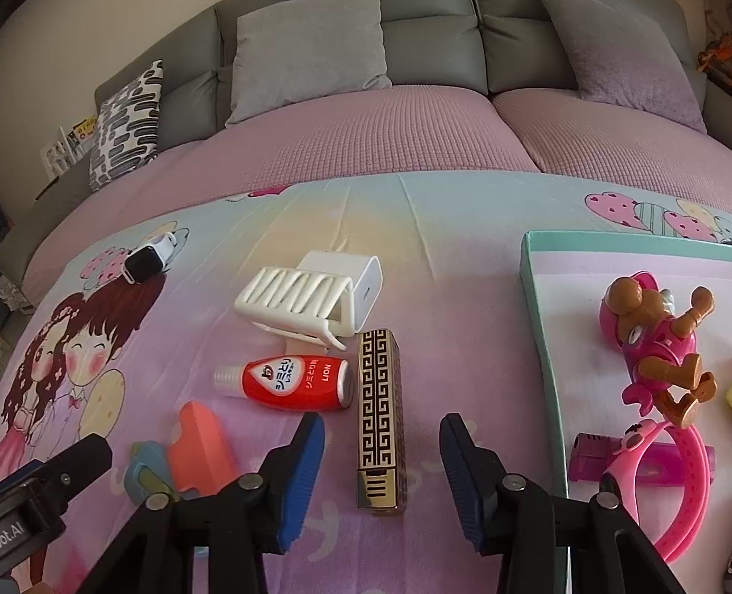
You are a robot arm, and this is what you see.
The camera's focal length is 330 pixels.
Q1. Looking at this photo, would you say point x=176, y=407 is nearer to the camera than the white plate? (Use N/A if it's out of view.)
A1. N/A

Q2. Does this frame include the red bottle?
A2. Yes.

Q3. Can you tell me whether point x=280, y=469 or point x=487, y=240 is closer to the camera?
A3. Point x=280, y=469.

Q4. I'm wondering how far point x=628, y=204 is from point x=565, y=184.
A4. 61mm.

